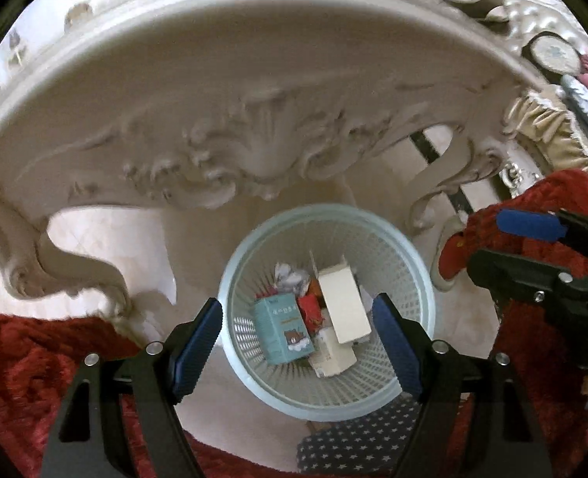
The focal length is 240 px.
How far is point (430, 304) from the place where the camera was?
0.248 metres

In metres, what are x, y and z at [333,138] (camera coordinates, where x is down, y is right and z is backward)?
(-0.090, 0.035, -0.199)

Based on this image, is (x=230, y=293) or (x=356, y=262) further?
(x=356, y=262)

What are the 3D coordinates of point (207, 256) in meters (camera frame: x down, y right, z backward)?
(0.038, -0.187, -0.495)

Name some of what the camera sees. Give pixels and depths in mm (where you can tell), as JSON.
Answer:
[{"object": "carved white table", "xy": [227, 117], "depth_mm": 143}, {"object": "cream box", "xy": [344, 304], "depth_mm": 302}, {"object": "teal box", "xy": [283, 327], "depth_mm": 281}, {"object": "pale blue mesh waste basket", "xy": [328, 216]}, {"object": "red packet", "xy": [310, 309], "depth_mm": 314}]

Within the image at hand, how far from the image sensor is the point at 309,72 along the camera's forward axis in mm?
126

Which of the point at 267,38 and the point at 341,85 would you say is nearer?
the point at 267,38

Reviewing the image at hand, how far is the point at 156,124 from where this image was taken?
5.05 inches

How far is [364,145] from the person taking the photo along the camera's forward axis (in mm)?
224

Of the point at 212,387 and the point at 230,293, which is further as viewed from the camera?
the point at 212,387

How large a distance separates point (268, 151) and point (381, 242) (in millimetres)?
192

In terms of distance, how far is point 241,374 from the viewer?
0.679 ft

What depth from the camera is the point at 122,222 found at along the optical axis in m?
0.511

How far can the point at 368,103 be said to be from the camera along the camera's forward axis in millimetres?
172

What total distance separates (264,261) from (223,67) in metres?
0.241

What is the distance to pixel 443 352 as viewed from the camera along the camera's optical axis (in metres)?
0.064

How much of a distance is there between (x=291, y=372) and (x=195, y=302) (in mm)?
265

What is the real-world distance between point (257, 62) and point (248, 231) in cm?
43.1
